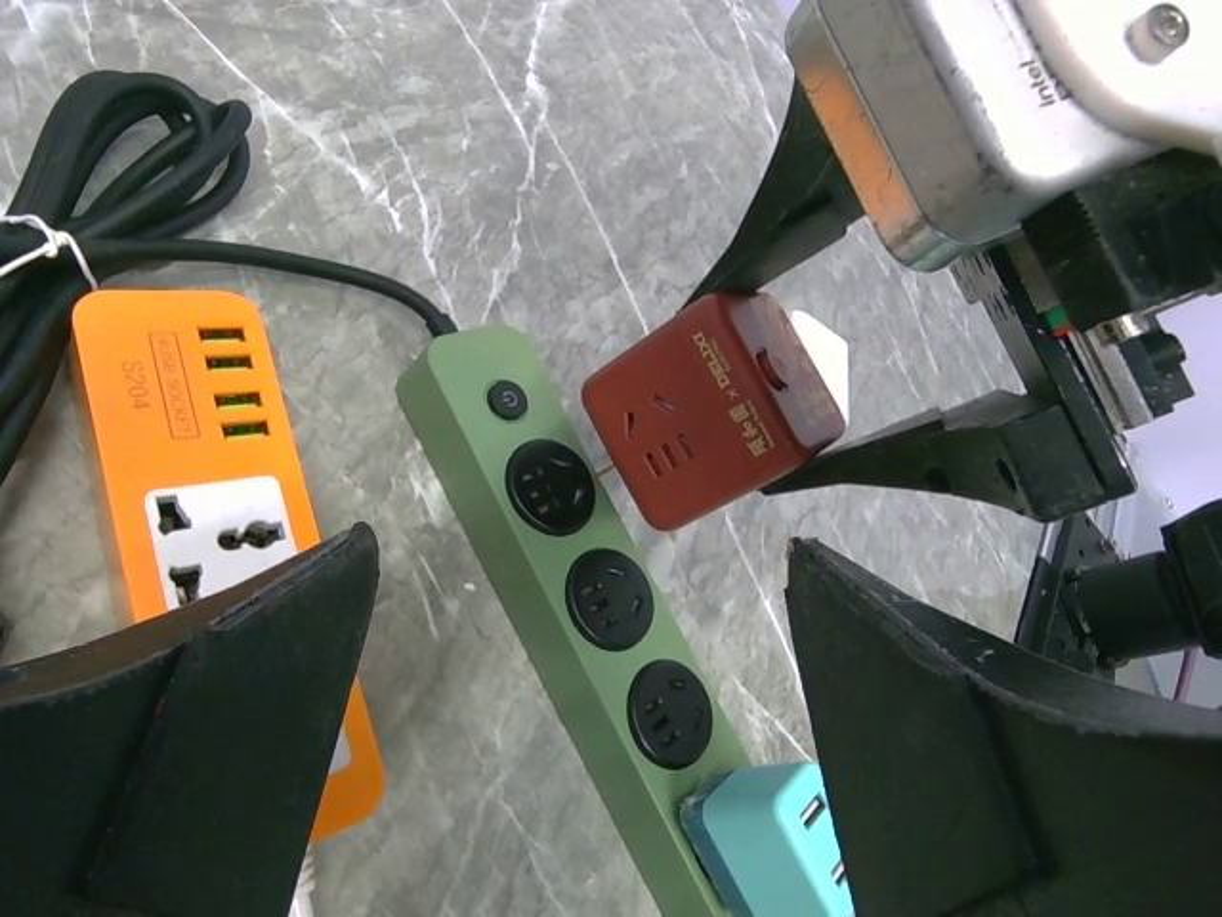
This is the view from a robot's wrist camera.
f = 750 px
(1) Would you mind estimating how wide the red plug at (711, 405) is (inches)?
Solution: 2.9 in, roughly.
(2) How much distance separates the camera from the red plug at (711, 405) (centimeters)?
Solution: That's 21.6 cm.
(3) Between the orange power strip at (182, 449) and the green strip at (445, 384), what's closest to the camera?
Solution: Looks like the orange power strip.
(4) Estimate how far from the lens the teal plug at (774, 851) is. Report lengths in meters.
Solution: That's 0.214 m.
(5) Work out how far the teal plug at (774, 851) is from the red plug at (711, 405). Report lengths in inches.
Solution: My estimate is 5.1 in.
